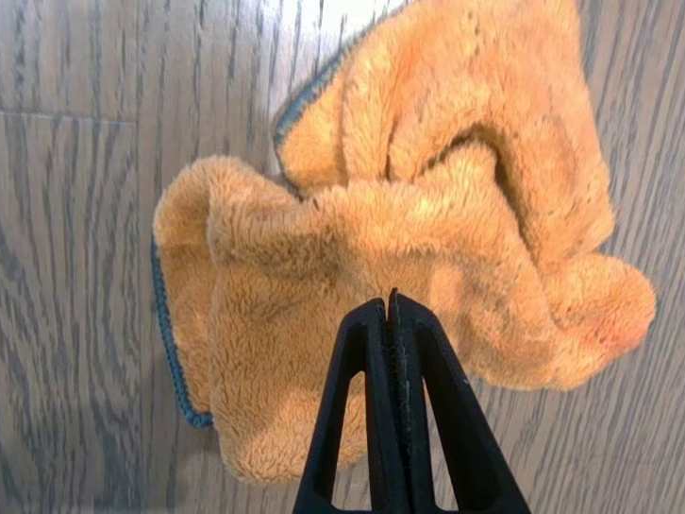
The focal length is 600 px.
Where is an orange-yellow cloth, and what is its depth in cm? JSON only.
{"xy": [392, 235], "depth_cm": 17.6}
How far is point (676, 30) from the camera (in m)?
0.210
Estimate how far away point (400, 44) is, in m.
0.192
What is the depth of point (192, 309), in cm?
23.2
